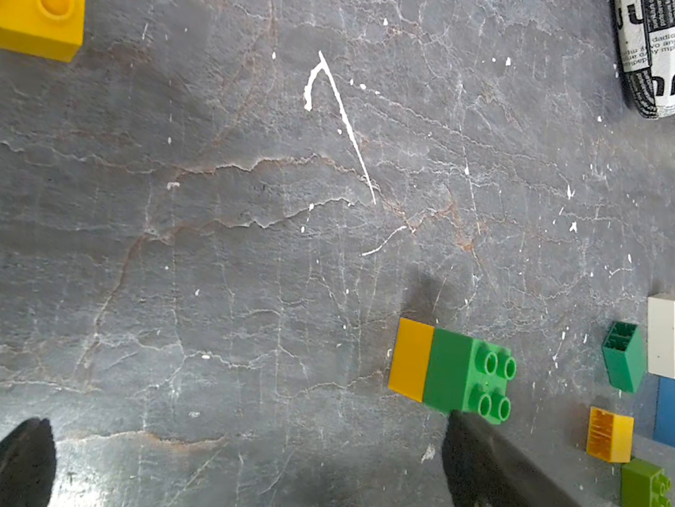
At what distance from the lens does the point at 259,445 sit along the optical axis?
0.180m

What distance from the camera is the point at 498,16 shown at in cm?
27.7

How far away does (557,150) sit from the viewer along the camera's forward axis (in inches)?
13.30

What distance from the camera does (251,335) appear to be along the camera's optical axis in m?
0.173

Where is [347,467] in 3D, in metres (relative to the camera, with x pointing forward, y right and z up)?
(0.215, 0.002, -0.088)

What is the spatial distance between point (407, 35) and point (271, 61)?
8.7cm

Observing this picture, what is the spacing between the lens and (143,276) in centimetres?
14.1

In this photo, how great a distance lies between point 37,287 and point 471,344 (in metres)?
0.168

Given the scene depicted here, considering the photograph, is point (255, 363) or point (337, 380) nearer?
point (255, 363)

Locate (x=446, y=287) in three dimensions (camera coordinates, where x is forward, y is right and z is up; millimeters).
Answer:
(259, 55, -15)

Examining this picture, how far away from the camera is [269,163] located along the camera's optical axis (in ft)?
0.563

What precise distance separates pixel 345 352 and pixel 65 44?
6.28 inches

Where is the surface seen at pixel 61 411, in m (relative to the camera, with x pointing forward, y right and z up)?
(0.127, -0.083, -0.045)

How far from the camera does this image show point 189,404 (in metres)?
0.157

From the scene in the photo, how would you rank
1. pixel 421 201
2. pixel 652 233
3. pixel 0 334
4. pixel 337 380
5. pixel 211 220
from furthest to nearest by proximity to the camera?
pixel 652 233 → pixel 421 201 → pixel 337 380 → pixel 211 220 → pixel 0 334

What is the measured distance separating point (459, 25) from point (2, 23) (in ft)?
0.751

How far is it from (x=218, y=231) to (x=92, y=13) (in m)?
0.080

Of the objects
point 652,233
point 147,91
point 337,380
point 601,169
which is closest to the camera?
point 147,91

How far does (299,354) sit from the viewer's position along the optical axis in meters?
0.190

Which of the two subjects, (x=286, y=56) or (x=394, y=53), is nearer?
(x=286, y=56)

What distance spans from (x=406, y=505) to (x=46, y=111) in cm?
23.4

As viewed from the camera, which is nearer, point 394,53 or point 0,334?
point 0,334

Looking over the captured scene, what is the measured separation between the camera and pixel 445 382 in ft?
0.692
